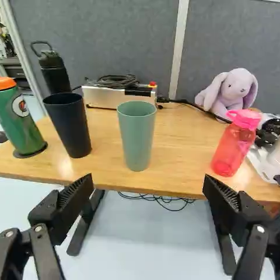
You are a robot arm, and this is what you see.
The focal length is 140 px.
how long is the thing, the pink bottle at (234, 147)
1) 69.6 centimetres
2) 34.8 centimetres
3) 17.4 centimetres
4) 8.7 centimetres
3)
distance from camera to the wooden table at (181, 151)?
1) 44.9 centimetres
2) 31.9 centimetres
1)
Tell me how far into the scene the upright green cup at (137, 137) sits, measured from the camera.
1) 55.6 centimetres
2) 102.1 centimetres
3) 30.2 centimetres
3)
